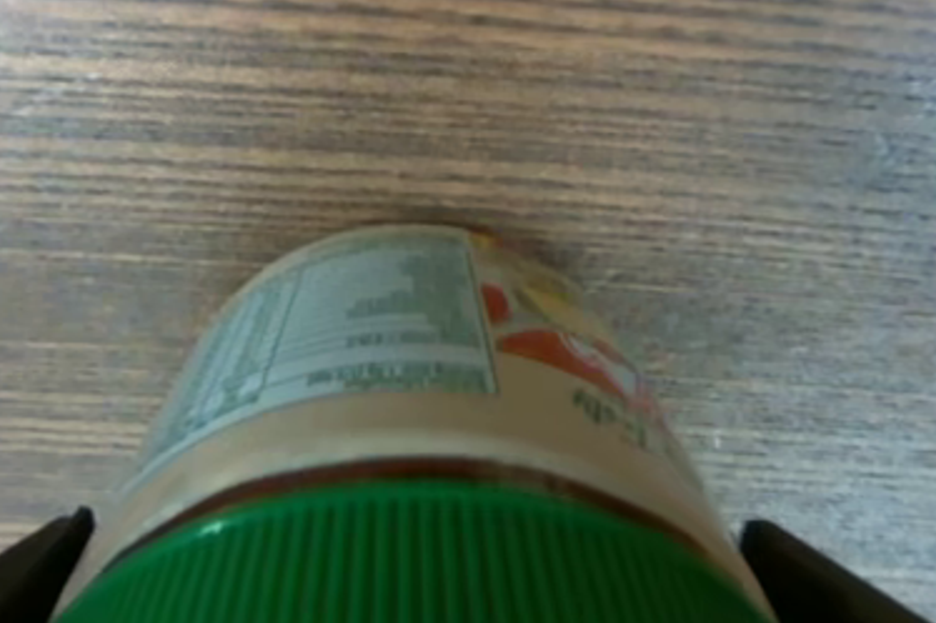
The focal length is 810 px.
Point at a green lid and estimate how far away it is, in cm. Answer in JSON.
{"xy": [376, 596], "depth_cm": 4.9}
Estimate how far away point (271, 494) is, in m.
0.056
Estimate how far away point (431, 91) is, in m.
0.108
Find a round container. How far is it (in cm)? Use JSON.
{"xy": [409, 534], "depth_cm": 5.2}
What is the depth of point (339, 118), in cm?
10.9
